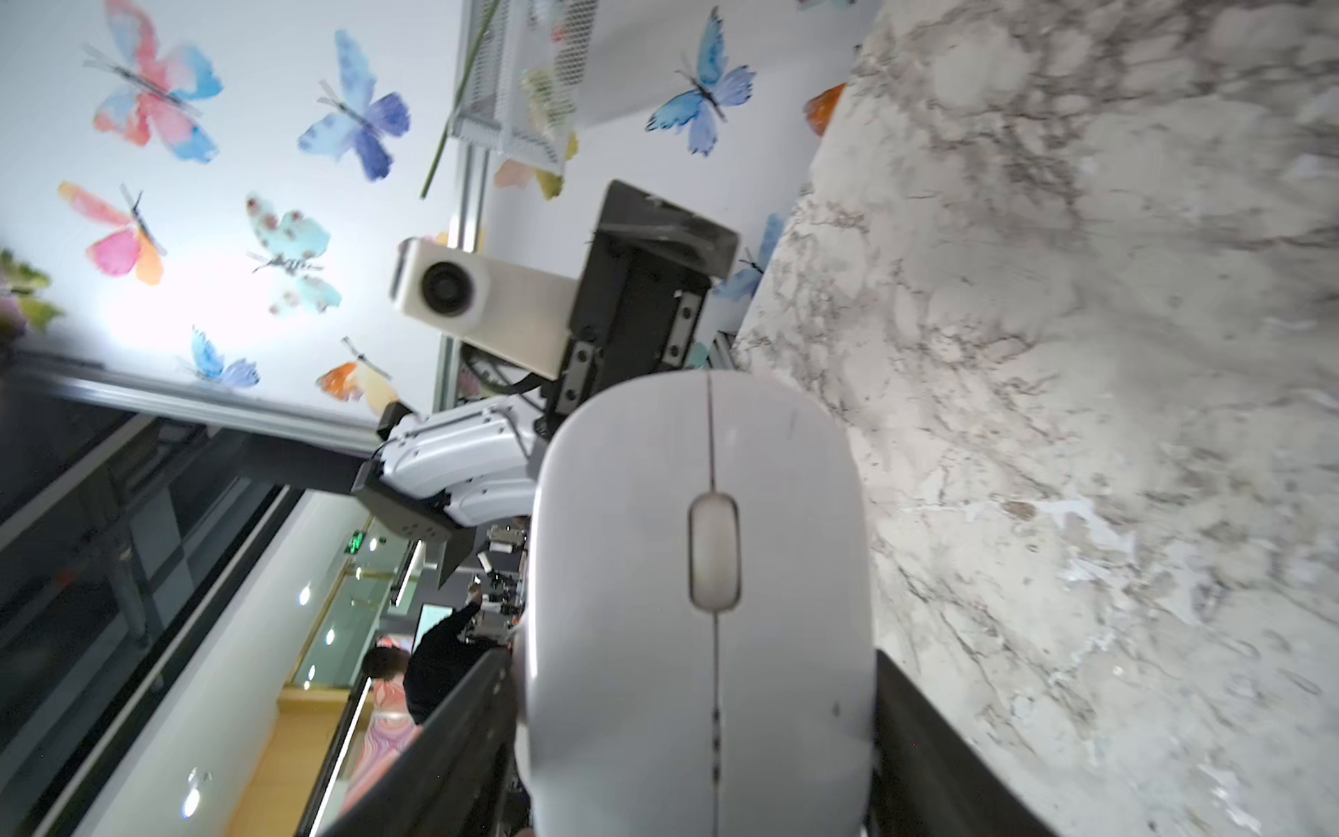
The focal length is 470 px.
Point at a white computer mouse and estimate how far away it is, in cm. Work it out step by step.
Location: (694, 660)
Edges: (528, 604), (870, 604)
Size in pixels = 870 − 528 = 342 px
Actual size ≈ 5.4 cm
Depth = focal length × actual size / size in pixels = 470 × 5.4 / 342 = 7.4 cm
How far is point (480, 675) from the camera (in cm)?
8.4
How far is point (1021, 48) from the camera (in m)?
0.318
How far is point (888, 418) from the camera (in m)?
0.368
